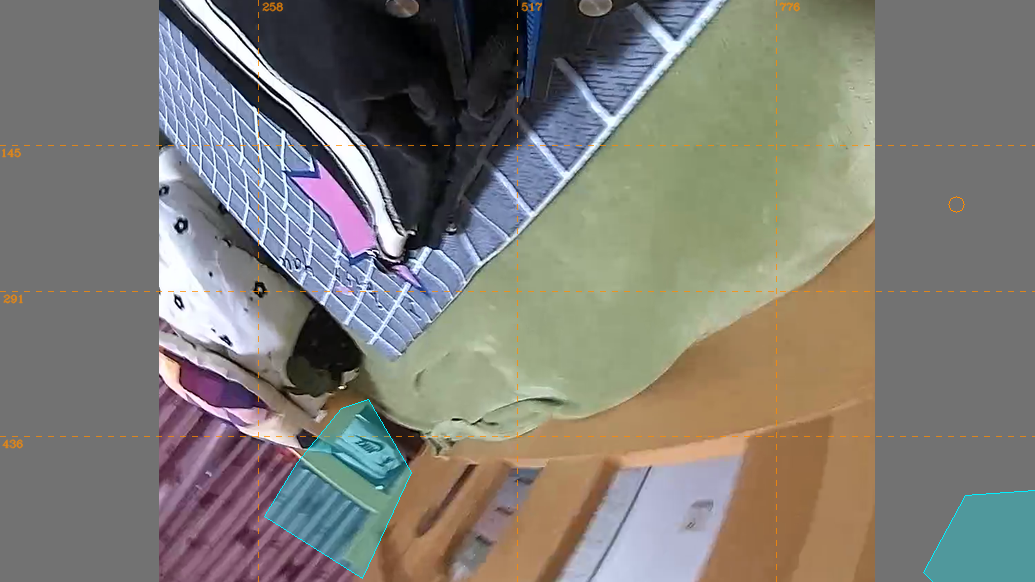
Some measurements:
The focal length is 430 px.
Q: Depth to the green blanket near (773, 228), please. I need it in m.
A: Somewhere near 0.14 m.
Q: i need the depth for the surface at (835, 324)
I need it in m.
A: The surface at (835, 324) sits about 0.15 m away.
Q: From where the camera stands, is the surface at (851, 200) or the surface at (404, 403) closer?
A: Going with the surface at (851, 200).
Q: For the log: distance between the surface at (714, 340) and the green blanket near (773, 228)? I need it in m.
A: About 0.12 m, straight-line.
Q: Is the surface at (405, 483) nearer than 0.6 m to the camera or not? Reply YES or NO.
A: NO
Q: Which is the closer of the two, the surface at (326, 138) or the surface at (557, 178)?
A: The surface at (557, 178).
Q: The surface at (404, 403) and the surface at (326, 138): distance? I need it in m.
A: They're about 0.68 m apart.
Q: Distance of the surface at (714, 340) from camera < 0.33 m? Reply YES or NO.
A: YES
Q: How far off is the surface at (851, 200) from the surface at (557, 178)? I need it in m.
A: It's about 0.12 m.
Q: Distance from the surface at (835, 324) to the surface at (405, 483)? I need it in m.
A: ~0.95 m
